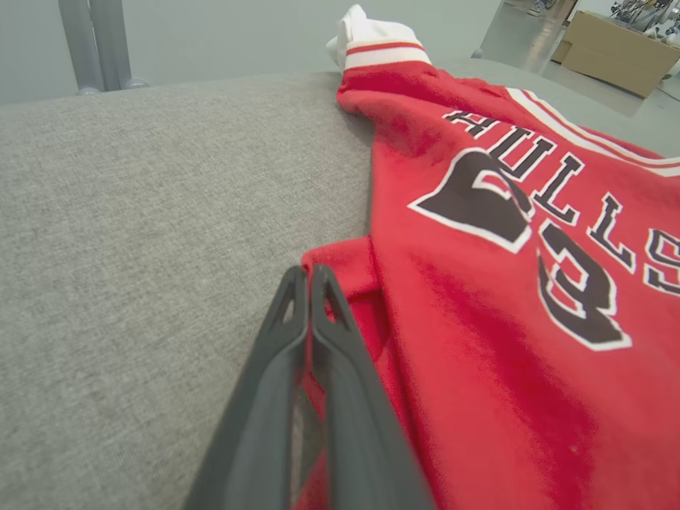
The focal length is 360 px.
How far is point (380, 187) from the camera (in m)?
0.16
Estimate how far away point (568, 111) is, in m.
0.35
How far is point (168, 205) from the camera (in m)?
0.14
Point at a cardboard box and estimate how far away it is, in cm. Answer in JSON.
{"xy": [616, 48], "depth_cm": 208.0}
